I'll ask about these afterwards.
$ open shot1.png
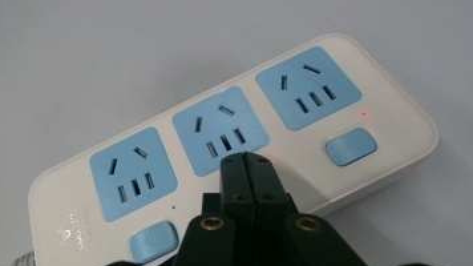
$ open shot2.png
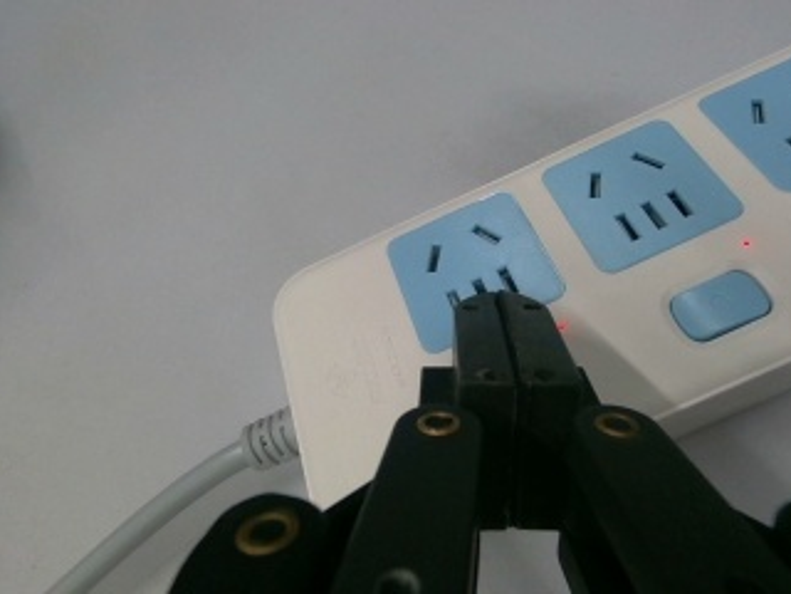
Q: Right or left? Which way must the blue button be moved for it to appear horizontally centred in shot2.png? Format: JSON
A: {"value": "left"}
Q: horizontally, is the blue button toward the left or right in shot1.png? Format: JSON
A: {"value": "right"}
